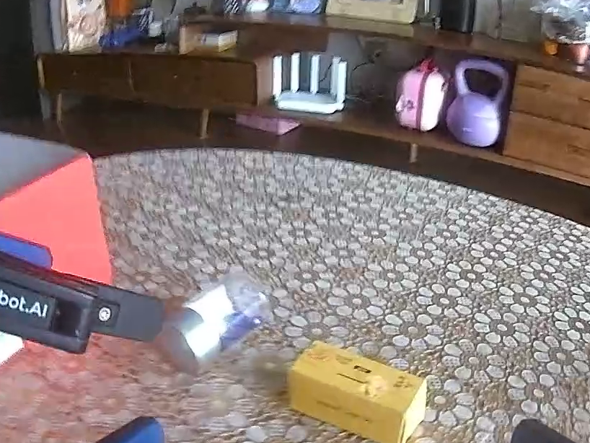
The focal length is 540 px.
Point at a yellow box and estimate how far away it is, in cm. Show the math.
Position in the image: (358, 394)
Edge pixels: (342, 430), (369, 358)
Span in the image = √((369 - 342)² + (430 - 358)²) = 77 px
Physical span ≈ 4.3 cm
Distance from the camera = focal length × physical span / span in the image = 540 × 4.3 / 77 = 30.2 cm
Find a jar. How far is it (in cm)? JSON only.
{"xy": [218, 322], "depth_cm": 32.3}
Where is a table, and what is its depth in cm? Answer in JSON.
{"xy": [423, 253], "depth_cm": 46.0}
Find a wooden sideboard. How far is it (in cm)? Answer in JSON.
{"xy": [589, 123], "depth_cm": 140.0}
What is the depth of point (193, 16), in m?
1.79
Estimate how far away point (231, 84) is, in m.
1.78
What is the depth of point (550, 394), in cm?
33.1
